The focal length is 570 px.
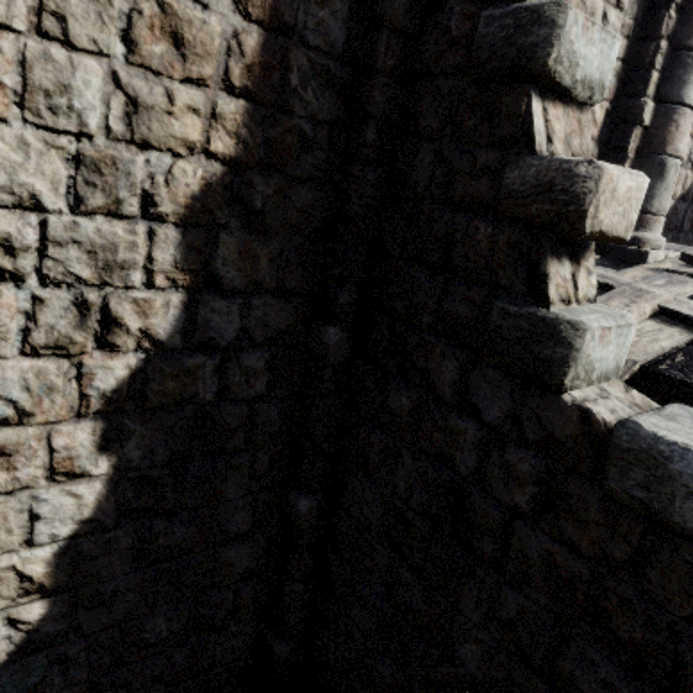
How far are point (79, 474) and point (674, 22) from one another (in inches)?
318

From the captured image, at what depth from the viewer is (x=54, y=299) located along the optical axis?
145 inches

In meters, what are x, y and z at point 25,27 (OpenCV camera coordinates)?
(-1.76, -1.75, 3.14)

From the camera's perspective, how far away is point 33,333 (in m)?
3.67

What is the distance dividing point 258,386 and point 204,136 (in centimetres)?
206

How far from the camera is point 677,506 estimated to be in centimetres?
304

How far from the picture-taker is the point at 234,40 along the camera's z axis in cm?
388

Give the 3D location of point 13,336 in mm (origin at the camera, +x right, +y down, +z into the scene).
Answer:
(-2077, -65, 3604)

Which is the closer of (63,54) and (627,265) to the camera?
(63,54)

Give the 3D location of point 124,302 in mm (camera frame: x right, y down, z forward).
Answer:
(-1535, -306, 3972)

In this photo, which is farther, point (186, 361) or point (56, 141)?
point (186, 361)

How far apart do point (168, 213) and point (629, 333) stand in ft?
10.8

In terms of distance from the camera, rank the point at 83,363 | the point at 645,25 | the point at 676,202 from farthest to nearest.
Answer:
the point at 676,202 → the point at 645,25 → the point at 83,363

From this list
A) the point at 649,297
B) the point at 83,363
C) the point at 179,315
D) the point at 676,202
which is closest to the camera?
the point at 83,363

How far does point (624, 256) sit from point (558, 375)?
4.62 m

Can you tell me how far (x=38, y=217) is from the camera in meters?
3.48

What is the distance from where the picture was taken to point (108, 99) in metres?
3.51

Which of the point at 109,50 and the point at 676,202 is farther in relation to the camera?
the point at 676,202

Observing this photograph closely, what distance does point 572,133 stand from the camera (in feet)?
13.1

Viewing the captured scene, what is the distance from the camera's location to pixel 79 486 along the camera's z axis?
420 cm

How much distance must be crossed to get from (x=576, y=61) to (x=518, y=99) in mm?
428

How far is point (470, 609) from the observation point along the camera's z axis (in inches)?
166

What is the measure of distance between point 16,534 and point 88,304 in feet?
5.55
